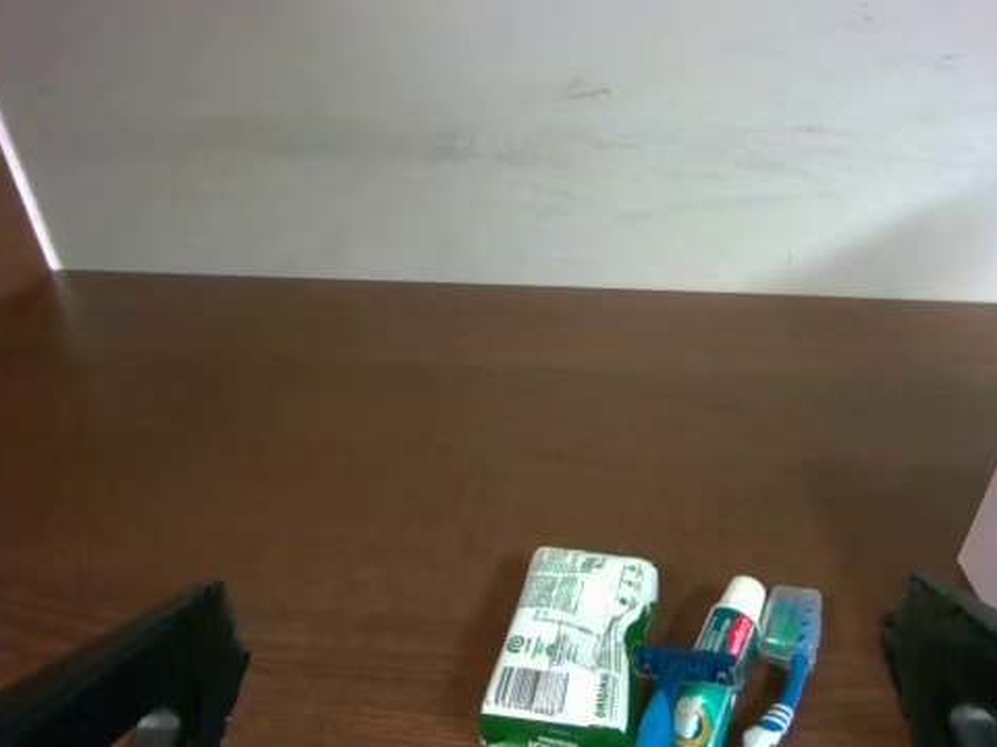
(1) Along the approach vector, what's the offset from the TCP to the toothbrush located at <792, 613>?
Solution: Roughly 14 centimeters ahead of the tips.
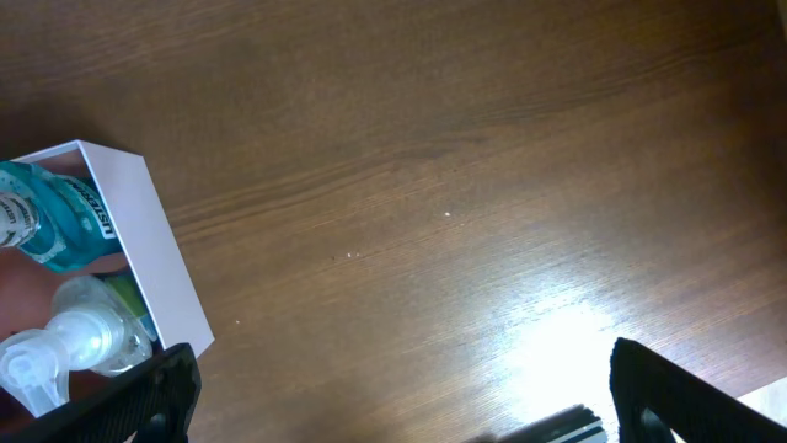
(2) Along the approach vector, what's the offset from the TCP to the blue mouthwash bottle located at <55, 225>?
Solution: Roughly 15 centimeters ahead of the tips.
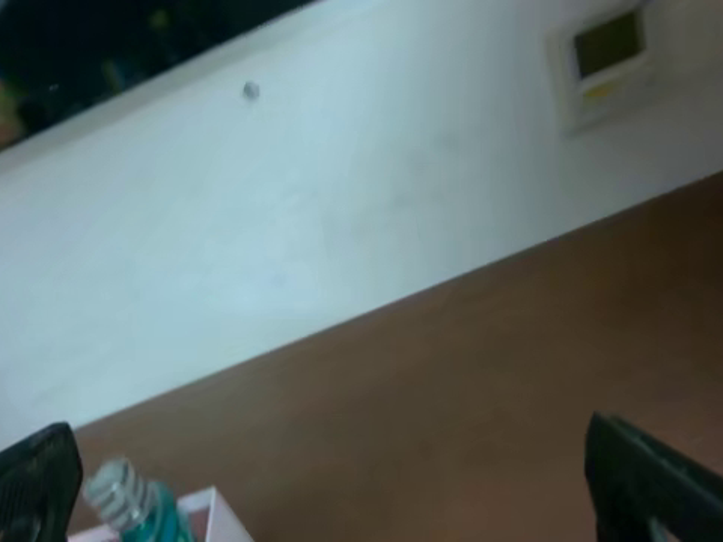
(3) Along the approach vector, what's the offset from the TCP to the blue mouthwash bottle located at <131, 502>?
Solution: Roughly 14 centimeters ahead of the tips.
